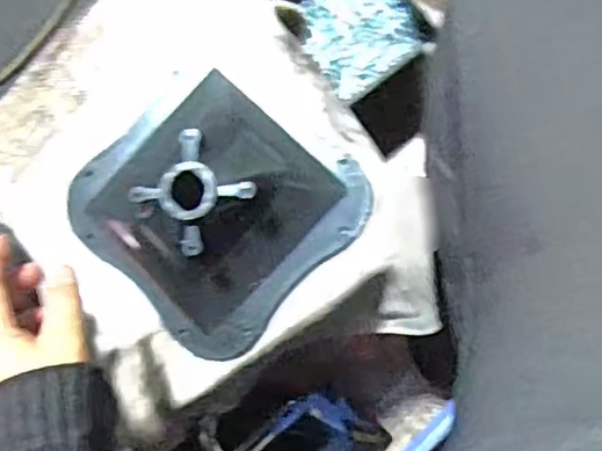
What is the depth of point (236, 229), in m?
0.471
